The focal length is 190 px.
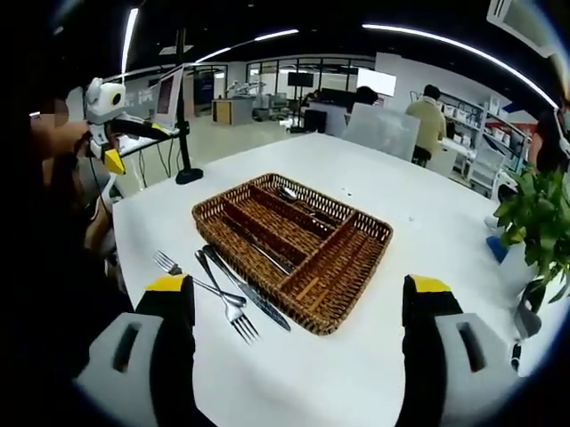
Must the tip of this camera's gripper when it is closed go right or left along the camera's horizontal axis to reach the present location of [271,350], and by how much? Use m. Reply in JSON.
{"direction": "left", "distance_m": 0.043}

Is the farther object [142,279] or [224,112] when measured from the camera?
[224,112]

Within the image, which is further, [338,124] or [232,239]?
[338,124]

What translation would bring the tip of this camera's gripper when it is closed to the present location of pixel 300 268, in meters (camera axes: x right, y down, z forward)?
(-0.003, 0.048, 0.138)

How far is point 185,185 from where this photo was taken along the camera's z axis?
0.530m

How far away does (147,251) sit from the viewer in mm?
299

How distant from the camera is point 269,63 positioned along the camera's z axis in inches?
206.43

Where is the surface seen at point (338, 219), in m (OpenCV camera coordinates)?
(0.101, 0.048, 0.426)

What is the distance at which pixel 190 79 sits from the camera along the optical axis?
4.754m

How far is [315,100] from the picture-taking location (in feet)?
14.307

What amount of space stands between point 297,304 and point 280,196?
31.7 centimetres

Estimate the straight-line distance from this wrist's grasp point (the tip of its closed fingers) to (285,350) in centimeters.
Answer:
16.5

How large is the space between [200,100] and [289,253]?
6.857m

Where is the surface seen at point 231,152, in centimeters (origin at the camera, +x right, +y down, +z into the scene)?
(-110.9, -80.4, 308.1)

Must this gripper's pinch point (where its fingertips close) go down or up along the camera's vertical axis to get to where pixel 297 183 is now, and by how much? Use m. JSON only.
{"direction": "up", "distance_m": 0.093}

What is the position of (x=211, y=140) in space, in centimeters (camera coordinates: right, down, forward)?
(-179.1, -124.2, 363.7)

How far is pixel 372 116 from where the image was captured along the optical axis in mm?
1011

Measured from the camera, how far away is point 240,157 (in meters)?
0.738

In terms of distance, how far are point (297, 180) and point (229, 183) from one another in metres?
0.214

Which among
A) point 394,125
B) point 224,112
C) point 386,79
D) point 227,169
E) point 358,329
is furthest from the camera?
point 224,112

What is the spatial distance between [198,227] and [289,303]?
252 millimetres

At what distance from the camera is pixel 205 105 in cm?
541.9

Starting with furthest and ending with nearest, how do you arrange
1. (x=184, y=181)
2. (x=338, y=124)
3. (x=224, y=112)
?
1. (x=224, y=112)
2. (x=338, y=124)
3. (x=184, y=181)

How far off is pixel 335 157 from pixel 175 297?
817 mm

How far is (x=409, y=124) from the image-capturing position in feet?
2.901

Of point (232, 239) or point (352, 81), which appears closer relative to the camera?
point (232, 239)

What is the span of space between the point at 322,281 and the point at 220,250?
0.613 feet
